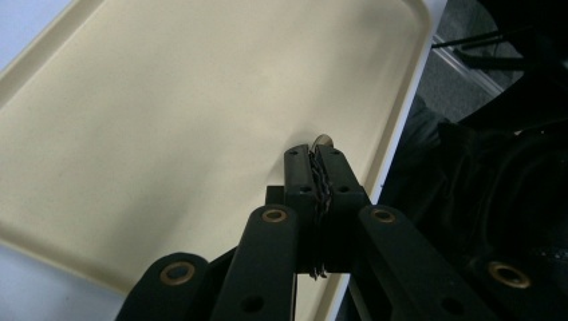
1. Quick one: point x=354, y=162 or point x=209, y=135, which is farther out from the camera?
point x=354, y=162
2. distance camera point x=399, y=55
Roughly is fine.
about 31 cm
3. Give the depth of point x=70, y=32 relative to the camera. Roughly is fine.
about 20 cm
4. Does point x=231, y=56 appear deeper in the image than point x=430, y=86?
no
5. Guess how far point x=290, y=103 is from the lens. Roughly is fine.
about 25 cm
6. Measure the straight-line distance from point x=354, y=162 to point x=209, y=135. Roughly is fine.
about 13 cm
7. dist point x=430, y=86 to point x=70, y=32? Roughly is fine.
about 133 cm
